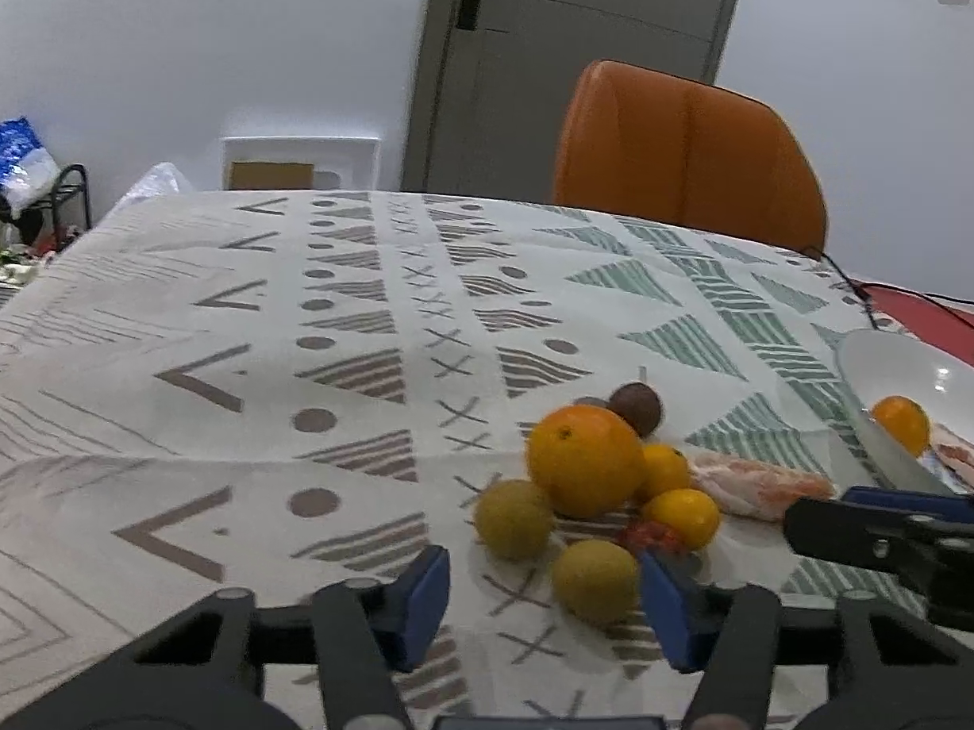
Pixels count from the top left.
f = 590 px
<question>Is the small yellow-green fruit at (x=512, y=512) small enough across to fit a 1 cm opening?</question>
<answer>No</answer>
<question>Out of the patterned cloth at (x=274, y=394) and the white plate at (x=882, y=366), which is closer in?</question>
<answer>The patterned cloth</answer>
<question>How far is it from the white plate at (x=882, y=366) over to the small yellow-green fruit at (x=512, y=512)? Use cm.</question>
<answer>28.1 cm</answer>
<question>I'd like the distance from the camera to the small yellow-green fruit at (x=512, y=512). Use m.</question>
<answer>0.187 m</answer>
